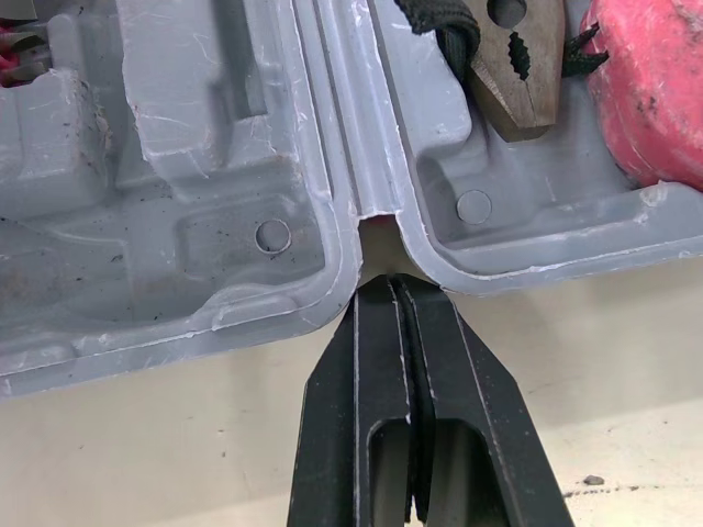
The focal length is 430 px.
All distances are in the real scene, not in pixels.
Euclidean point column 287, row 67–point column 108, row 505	10.4 centimetres
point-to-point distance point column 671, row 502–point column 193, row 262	12.3 centimetres
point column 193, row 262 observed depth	9.7 centimetres
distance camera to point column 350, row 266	8.2 centimetres
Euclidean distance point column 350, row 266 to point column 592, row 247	4.9 centimetres
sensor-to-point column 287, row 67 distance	8.7 centimetres
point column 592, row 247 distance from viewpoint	8.5 centimetres
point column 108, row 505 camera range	9.7 centimetres
